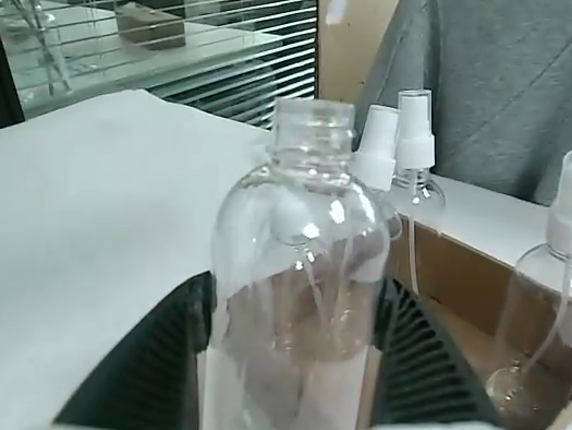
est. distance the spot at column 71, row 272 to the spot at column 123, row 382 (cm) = 32.5
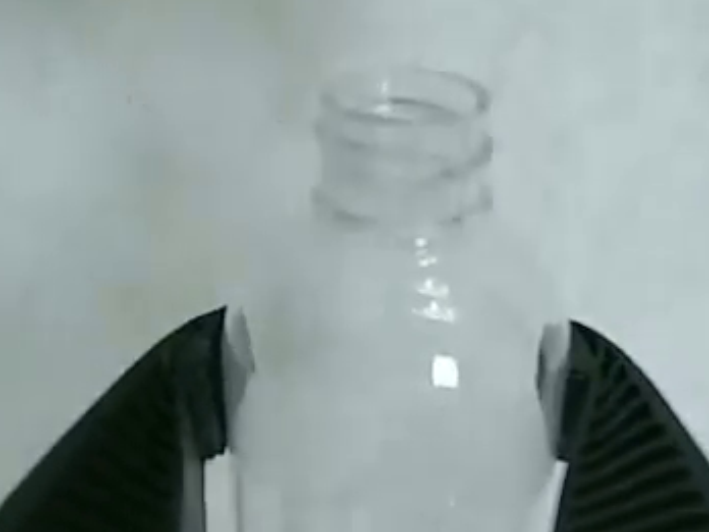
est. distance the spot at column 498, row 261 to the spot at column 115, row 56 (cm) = 8.6
